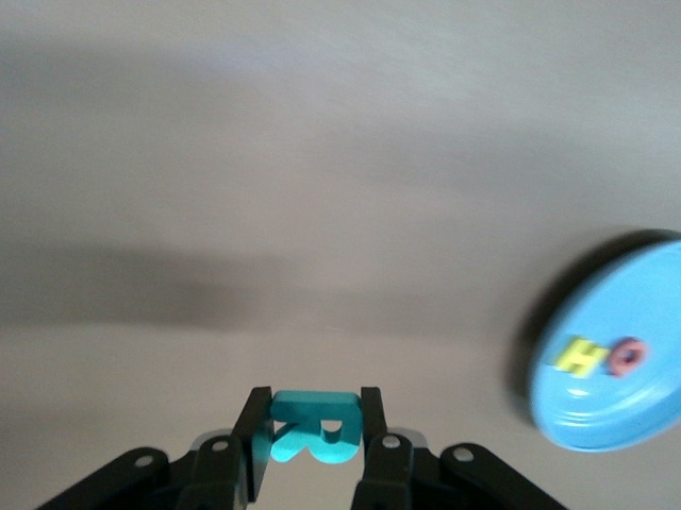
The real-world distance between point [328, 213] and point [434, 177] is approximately 65 millimeters.
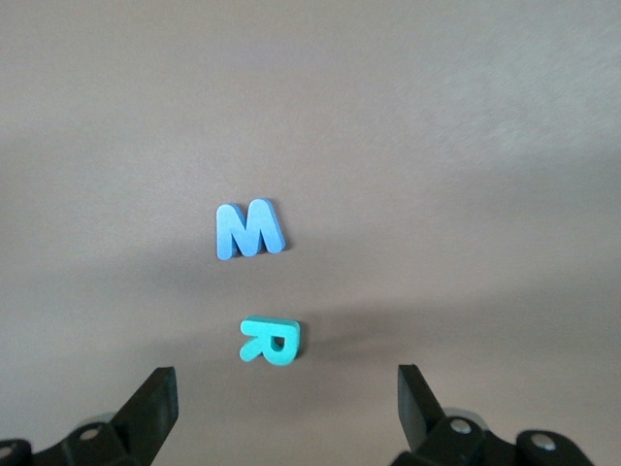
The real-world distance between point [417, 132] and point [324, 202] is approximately 62 millimeters.
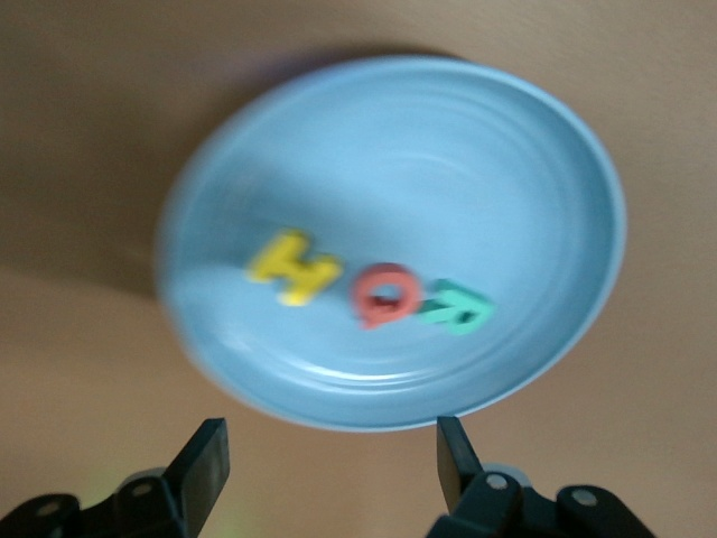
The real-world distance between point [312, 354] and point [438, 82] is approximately 149 millimeters.
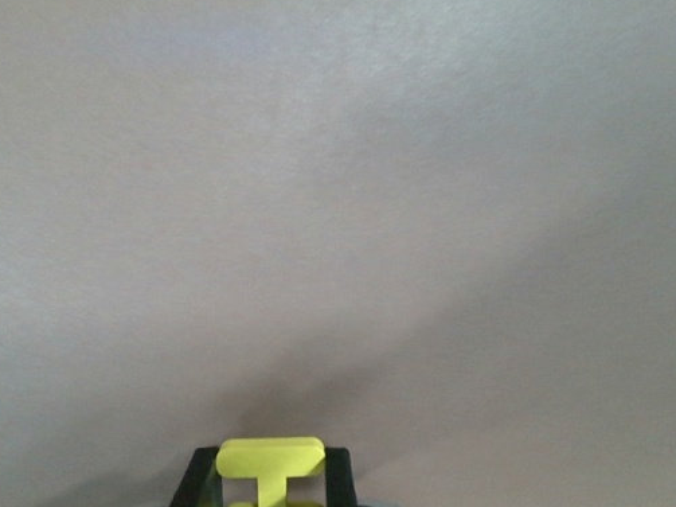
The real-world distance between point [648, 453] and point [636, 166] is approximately 102 millimeters.
